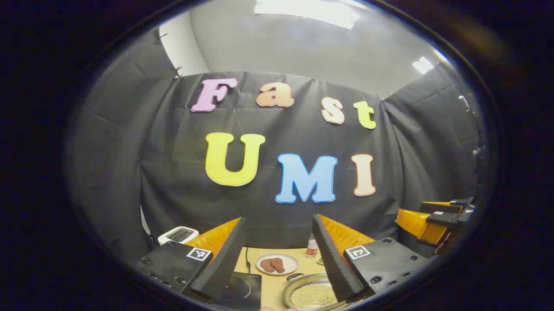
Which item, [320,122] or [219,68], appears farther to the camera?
[219,68]

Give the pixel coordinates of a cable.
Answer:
(247, 257)

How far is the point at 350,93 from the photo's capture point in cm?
93.3

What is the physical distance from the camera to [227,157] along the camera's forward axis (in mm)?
757

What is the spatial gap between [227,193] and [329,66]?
227.1cm

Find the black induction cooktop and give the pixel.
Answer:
[242, 287]

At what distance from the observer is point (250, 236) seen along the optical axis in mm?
693

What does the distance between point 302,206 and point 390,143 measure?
2.933ft

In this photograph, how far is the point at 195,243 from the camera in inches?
2.94

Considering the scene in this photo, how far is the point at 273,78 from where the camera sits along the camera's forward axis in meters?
0.913

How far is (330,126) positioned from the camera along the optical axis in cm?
83.4

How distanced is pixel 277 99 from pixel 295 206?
2.568 feet

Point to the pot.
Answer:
[309, 296]

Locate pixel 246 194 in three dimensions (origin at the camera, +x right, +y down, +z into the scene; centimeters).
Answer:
(-16.1, 23.6, 72.0)

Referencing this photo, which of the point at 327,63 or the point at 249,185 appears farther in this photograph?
the point at 327,63

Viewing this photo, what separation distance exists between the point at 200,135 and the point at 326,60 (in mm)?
2054

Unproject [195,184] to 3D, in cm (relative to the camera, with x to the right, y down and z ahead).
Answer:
(-47.1, 18.5, 69.4)

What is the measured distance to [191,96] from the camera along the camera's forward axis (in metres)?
0.805

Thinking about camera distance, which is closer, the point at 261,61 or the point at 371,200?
the point at 371,200

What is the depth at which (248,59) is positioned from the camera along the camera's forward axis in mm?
1659
